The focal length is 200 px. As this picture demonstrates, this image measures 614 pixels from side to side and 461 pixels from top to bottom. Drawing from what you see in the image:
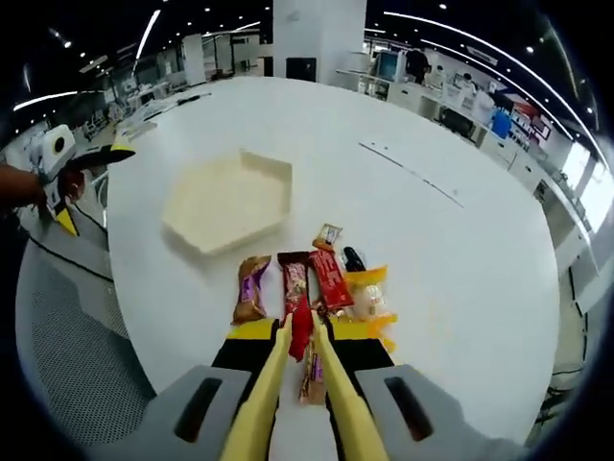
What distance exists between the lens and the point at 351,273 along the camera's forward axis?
0.215 metres

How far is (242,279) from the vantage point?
212 millimetres

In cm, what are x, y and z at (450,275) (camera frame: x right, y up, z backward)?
(21.3, -6.4, -23.5)

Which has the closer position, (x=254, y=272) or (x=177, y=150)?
(x=254, y=272)

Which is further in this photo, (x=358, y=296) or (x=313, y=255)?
(x=313, y=255)

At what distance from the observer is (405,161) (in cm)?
41.9

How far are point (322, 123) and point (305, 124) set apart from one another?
53 mm

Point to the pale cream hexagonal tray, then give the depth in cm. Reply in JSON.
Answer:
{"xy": [228, 200], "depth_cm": 30.6}

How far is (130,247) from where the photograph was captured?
24.3 centimetres

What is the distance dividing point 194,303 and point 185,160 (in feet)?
1.145

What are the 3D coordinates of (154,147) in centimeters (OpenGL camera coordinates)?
(-46.4, 26.2, -46.7)

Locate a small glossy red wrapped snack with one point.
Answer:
(301, 328)

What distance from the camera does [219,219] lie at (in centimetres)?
27.9

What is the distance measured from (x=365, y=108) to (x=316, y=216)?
2.197 ft

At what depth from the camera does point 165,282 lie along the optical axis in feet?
0.707

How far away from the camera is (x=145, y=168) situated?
0.391m

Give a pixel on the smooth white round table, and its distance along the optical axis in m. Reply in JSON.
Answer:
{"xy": [432, 240], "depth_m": 0.274}

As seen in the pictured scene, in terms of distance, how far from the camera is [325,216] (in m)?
0.296

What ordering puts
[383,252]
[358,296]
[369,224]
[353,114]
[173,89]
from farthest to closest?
1. [173,89]
2. [353,114]
3. [369,224]
4. [383,252]
5. [358,296]

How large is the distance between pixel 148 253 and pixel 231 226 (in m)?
0.145
